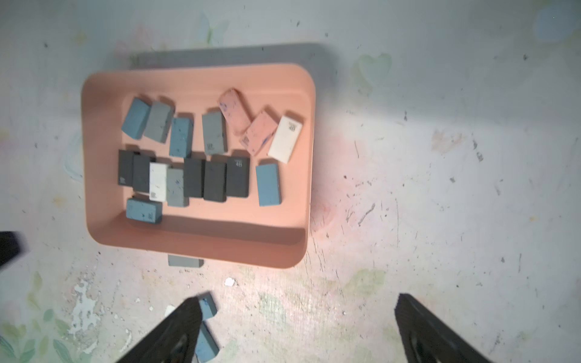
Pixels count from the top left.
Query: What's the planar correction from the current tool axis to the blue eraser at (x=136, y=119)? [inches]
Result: left 7.9 in; up 1.7 in
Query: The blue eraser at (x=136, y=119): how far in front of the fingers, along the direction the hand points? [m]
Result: 0.205 m
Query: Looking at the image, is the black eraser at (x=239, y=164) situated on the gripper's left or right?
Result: left
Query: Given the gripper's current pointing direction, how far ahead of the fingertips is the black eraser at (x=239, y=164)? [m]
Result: 0.161 m
